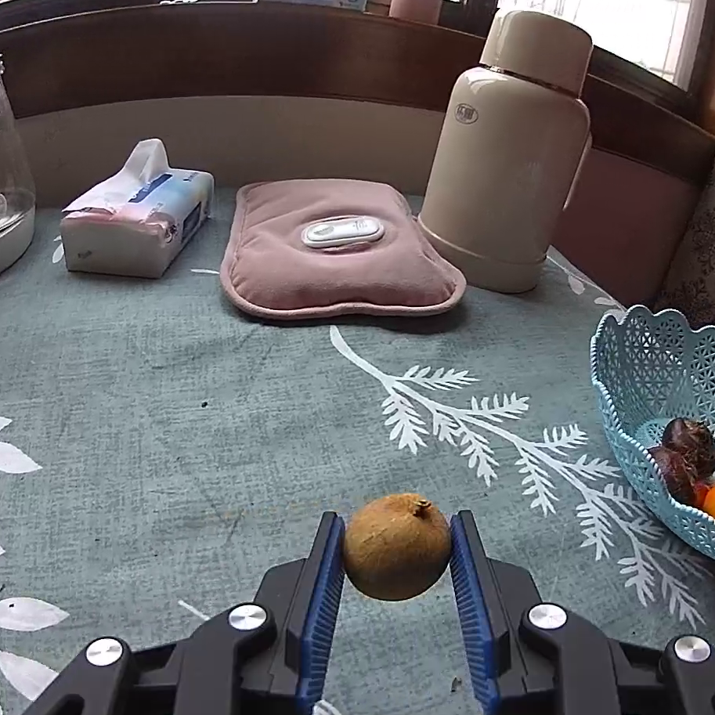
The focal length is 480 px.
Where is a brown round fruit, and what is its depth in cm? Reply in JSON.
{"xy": [395, 551], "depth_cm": 10.9}
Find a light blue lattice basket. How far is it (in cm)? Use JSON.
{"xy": [656, 371], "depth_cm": 31.3}
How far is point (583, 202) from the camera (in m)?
0.71
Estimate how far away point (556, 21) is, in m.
0.27
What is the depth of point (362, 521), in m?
0.11
